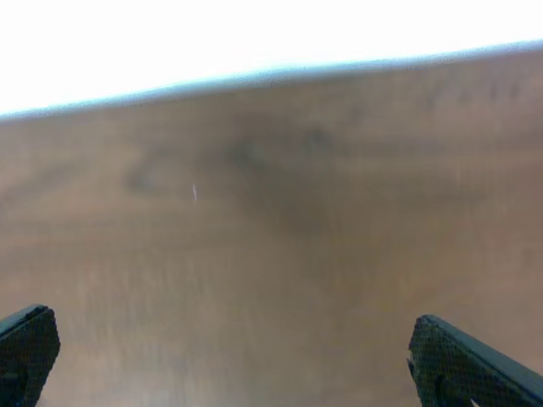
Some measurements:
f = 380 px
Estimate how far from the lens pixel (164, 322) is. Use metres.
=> 0.285
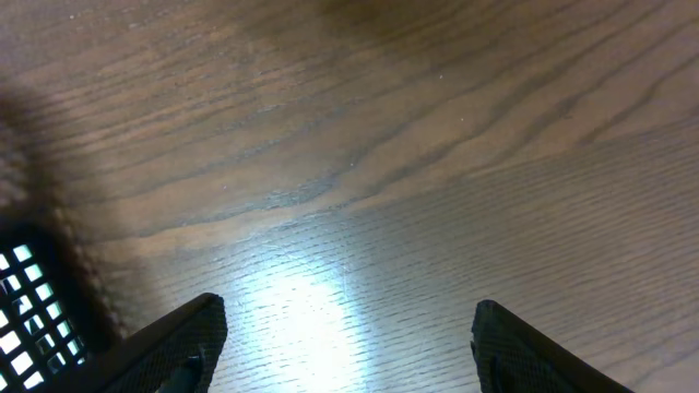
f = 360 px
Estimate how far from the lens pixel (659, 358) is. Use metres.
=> 0.236
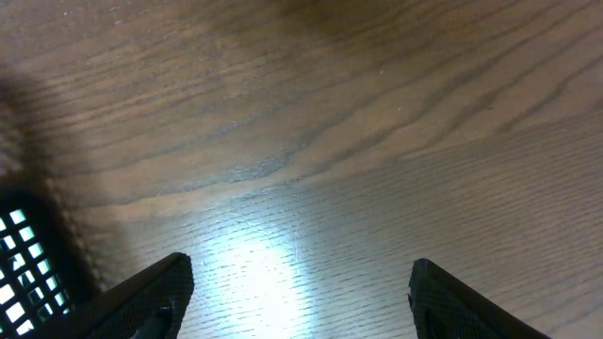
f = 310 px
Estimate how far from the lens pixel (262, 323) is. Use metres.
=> 0.239
